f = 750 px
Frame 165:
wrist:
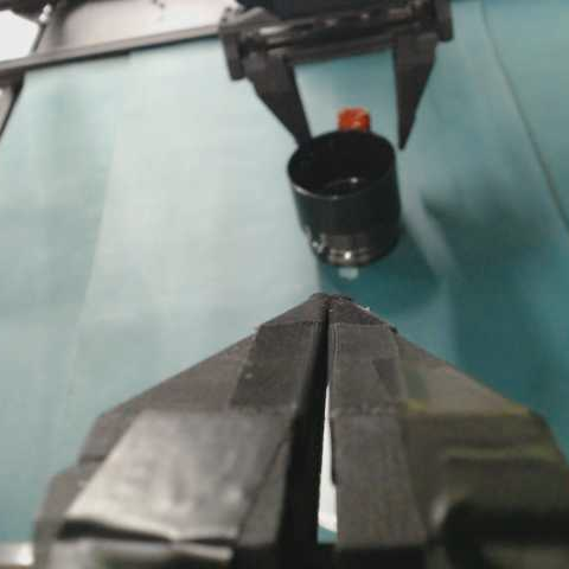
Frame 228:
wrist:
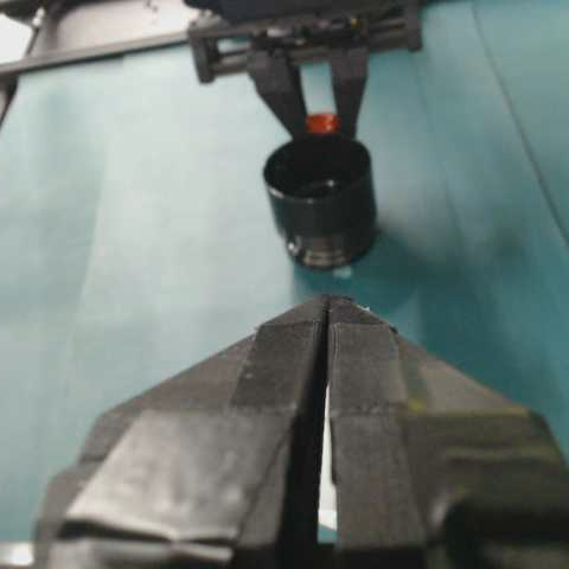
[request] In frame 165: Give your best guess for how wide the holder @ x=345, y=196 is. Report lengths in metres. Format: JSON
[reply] {"answer_m": 0.068}
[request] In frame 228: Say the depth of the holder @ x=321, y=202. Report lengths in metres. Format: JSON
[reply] {"answer_m": 0.456}
